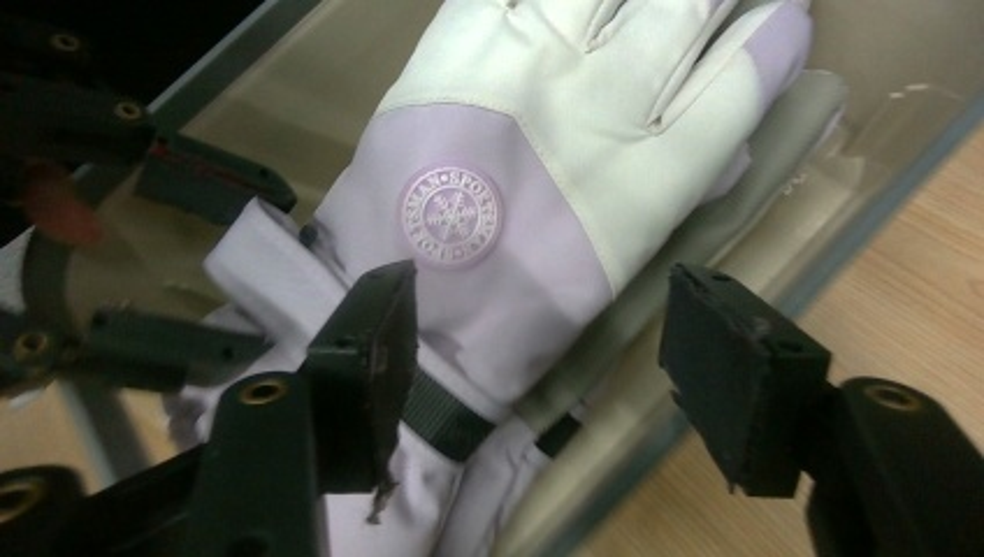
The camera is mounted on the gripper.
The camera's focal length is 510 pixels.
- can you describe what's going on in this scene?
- a pale glove with a lavender cuff area and a round snowflake emblem is lying in a see-through container, with more light fabric around it. dark gripper jaws are reaching in from the edges, and a light wood-look surface shows outside the container.
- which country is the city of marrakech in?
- morocco
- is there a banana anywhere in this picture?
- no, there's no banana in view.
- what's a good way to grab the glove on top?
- gently pinch a fold of the fabric
- I'd like to know the width of the round snowflake badge at x=451, y=216. Reply in plain English.
- Width-wise, the round snowflake badge at x=451, y=216 comes in at 2.8 centimeters.
- Depth of the round snowflake badge at x=451, y=216 from the viewer? Reply in plain English.
- The camera depth at the round snowflake badge at x=451, y=216 is 14.4 centimeters.
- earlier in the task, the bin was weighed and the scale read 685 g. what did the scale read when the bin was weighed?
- the scale read 685 g.
